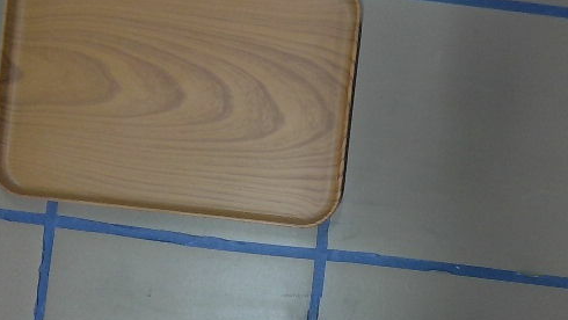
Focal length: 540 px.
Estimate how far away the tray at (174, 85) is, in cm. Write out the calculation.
Actual size ≈ 31.3 cm
Opposite edges: (1, 65), (350, 103)
Size in the image = √((350 − 1)² + (103 − 65)²) = 351 px
Distance = focal length × actual size ÷ size in the image = 540 × 31.3 ÷ 351 = 48.2 cm
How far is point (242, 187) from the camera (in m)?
0.48
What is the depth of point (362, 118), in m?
0.48
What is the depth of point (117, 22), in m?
0.48
